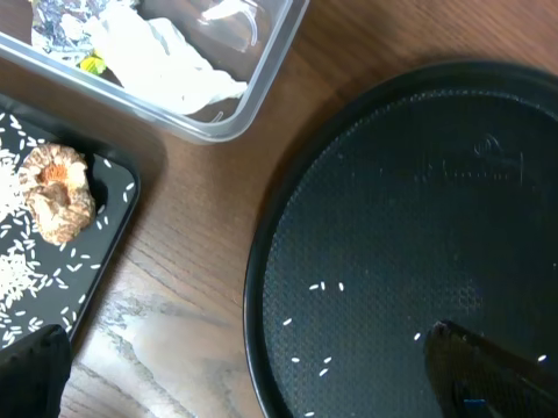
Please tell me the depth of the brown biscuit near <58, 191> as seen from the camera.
Roughly 23.3 cm from the viewpoint.
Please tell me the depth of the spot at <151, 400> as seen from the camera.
Roughly 26.1 cm from the viewpoint.
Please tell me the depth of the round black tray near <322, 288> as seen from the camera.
Roughly 28.3 cm from the viewpoint.
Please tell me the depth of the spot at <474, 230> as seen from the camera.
Roughly 30.8 cm from the viewpoint.
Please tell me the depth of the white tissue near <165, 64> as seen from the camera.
Roughly 23.9 cm from the viewpoint.
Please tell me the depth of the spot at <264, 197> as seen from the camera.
Roughly 27.9 cm from the viewpoint.
